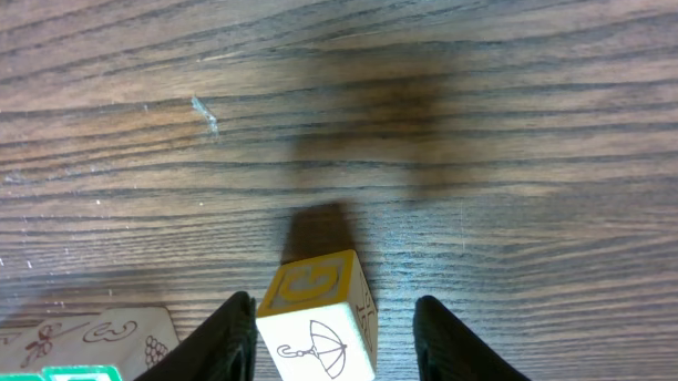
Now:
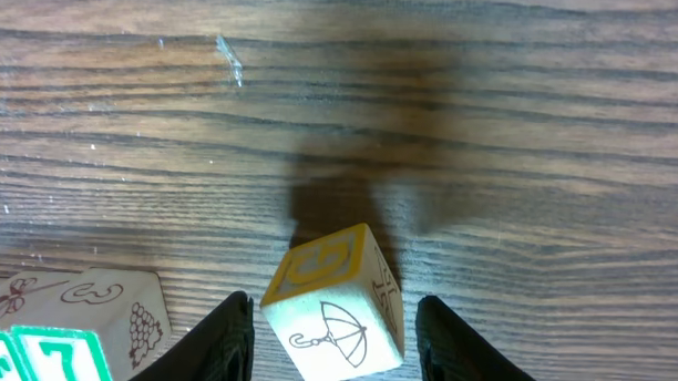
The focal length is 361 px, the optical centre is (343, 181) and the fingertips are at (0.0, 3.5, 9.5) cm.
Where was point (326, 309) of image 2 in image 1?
[313, 326]
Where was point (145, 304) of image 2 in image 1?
[158, 336]
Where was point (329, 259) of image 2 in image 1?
[319, 281]
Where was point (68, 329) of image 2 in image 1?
[91, 366]
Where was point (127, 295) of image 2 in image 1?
[141, 329]
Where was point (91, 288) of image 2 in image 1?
[109, 327]
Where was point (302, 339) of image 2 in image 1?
[289, 350]
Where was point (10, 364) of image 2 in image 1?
out of view
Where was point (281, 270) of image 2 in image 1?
[274, 286]
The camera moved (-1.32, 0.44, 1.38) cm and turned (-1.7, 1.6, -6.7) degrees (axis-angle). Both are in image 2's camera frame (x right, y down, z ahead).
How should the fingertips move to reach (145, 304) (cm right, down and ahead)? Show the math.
Match in image 1: (158, 336)
Lens distortion: small
Without the rotation = (158, 336) rotated by (1.7, -1.6, 6.7) degrees = (131, 303)
Shift in x = 131 − 145 = -14 px
Pixels from centre = 131 − 343 = -212 px
Depth = (focal length × move right − pixels from centre × move ahead) / shift = (361 × (-1.32) − (-212) × 1.38) / (-14) = (-476.52 − (-292.56)) / (-14) = -183.96 / (-14) = 13.1 cm
Right of the camera = (x − centre x) × depth / focal length = (145 − 343) × 13.1 / 361 = -7.2 cm
Down from the camera = (y − centre y) × depth / focal length = (304 − 181) × 13.1 / 361 = 4.5 cm
Offset = (right, down, depth) − fingertips = (-7.2, 4.5, 13.1) − (0.0, 3.5, 9.5) = (-7.2, 1.0, 3.6) cm
Between the fingers? no
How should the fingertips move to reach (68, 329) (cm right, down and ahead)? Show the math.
Match in image 1: (91, 366)
Lens distortion: small
Without the rotation = (91, 366) rotated by (1.7, -1.6, 6.7) degrees = (60, 325)
Shift in x = 60 − 68 = -8 px, too small to triangulate
Depth ≈ 10.8 cm
Right of the camera ≈ -8.4 cm
Down from the camera ≈ 4.5 cm
Offset = (right, down, depth) − fingertips = (-8.4, 4.5, 10.8) − (0.0, 3.5, 9.5) = (-8.4, 1.0, 1.3) cm
Between the fingers? no
